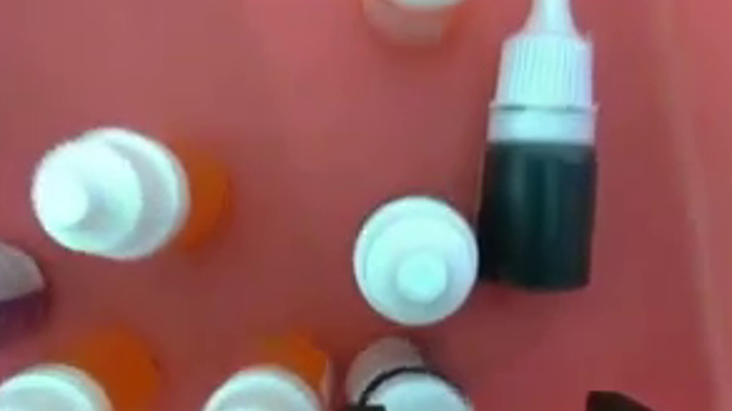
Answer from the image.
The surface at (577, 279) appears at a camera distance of 13.4 cm.
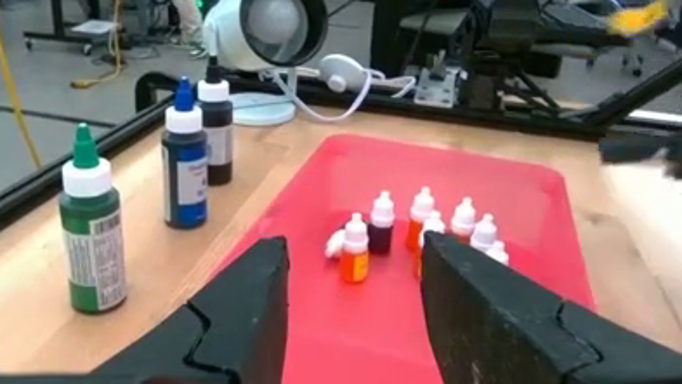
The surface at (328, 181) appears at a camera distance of 46.6 cm.
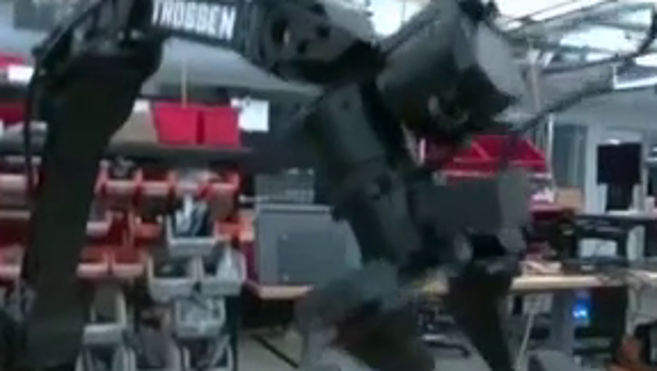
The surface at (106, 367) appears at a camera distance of 230.6 cm.
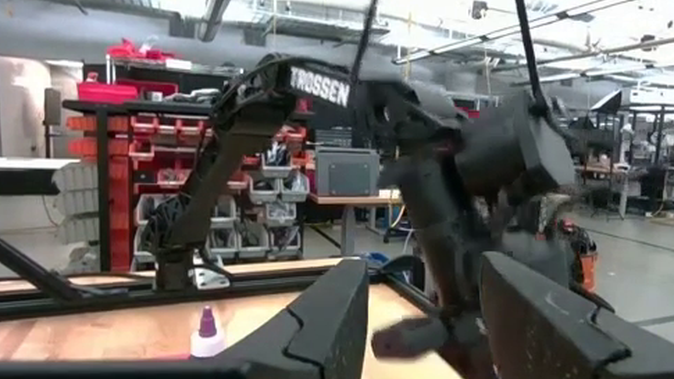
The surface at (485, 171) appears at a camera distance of 30.9 cm.
